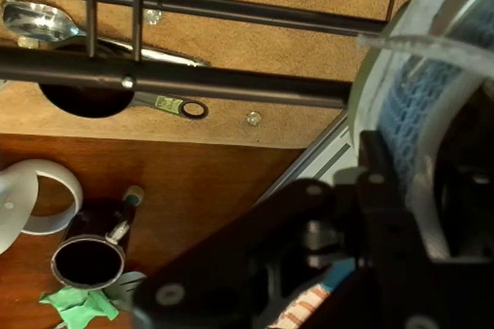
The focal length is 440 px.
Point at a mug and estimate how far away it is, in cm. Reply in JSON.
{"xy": [90, 255], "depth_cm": 50.2}
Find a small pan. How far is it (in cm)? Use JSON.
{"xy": [84, 102], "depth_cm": 47.9}
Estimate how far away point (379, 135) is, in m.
0.16
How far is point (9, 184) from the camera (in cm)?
47.5
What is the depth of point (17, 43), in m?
0.46
